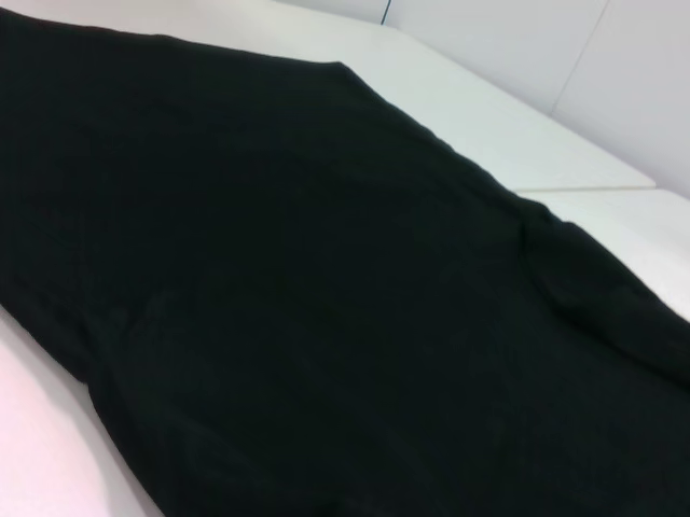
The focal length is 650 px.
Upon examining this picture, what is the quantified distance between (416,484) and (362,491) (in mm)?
28

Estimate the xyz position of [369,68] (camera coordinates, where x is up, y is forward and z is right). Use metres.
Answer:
(0.269, 0.910, 0.043)

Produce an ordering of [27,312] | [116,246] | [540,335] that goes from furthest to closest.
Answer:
[540,335] → [116,246] → [27,312]

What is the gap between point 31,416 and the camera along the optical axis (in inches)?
9.85

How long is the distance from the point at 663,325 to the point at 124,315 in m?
0.377

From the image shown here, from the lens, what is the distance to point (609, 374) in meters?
0.422

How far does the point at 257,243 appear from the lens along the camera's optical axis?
405mm

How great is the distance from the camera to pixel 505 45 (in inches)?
43.50

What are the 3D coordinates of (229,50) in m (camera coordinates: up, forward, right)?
(0.233, 0.722, -0.119)

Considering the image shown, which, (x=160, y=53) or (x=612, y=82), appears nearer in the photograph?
(x=160, y=53)

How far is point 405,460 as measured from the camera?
29.2 cm

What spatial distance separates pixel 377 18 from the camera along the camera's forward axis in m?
1.220

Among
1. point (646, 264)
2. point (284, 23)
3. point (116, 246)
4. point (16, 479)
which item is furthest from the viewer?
point (284, 23)

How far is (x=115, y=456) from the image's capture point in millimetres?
248

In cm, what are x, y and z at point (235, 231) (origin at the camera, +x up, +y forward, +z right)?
(2.0, 40.9, -6.4)

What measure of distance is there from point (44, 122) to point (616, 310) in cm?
42.0

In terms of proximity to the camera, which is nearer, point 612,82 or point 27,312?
point 27,312

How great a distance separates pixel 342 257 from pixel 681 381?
23.8cm

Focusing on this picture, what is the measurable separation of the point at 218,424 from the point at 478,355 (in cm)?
17.6

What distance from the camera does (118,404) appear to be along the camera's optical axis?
0.873ft

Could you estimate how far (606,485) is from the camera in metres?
0.329

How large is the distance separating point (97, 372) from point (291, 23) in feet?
2.567

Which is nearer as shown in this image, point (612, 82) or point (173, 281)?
point (173, 281)
